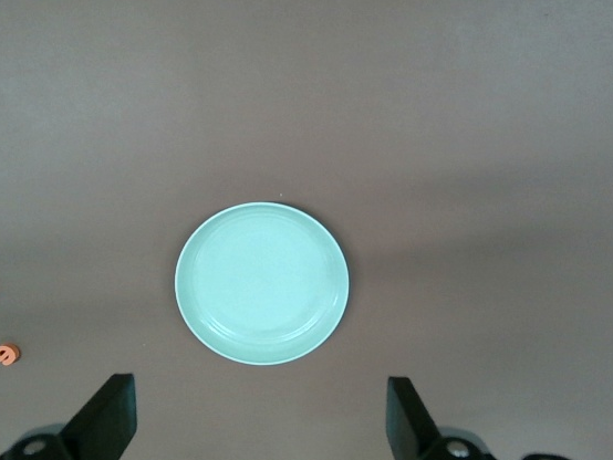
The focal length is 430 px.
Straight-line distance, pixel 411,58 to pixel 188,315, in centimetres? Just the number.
37.7

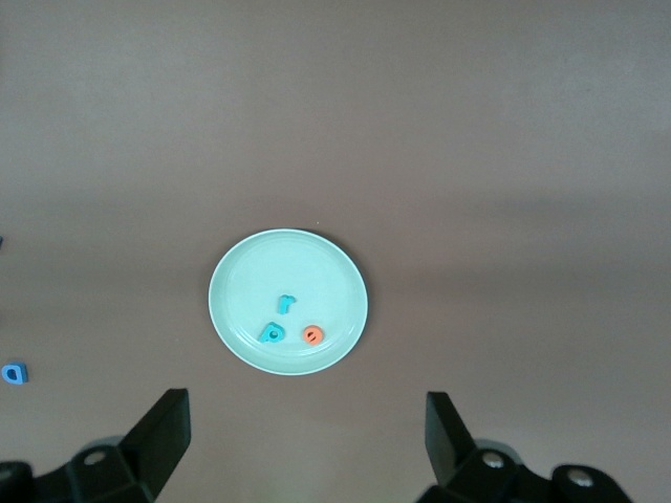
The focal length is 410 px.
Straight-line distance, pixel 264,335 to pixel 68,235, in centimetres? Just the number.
28.1

